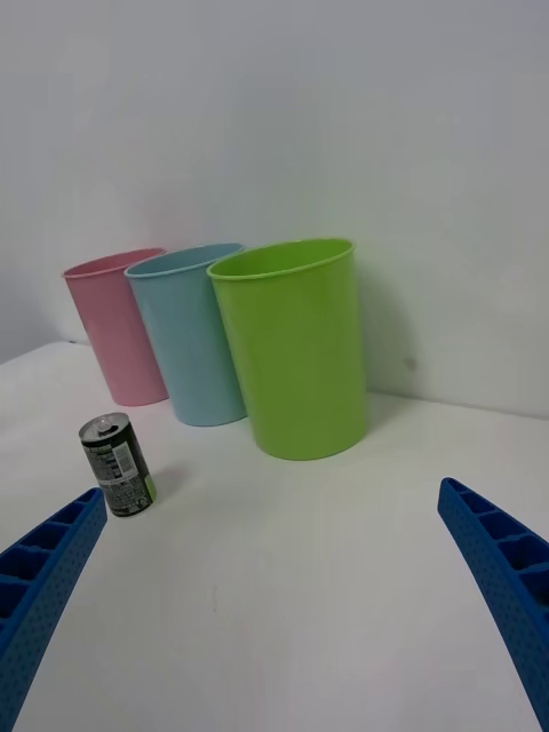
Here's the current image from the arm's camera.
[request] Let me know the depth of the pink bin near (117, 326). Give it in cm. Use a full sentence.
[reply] From the lens, the pink bin near (117, 326) is about 66.2cm away.
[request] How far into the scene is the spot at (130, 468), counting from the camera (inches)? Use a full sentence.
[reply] In camera coordinates, the spot at (130, 468) has a depth of 18.4in.
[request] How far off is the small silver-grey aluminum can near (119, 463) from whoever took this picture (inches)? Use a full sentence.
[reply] The small silver-grey aluminum can near (119, 463) appears at a camera distance of 18.0in.
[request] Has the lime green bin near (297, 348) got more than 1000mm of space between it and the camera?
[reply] No
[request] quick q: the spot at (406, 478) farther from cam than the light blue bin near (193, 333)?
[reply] No
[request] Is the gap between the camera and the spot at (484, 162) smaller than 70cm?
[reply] Yes
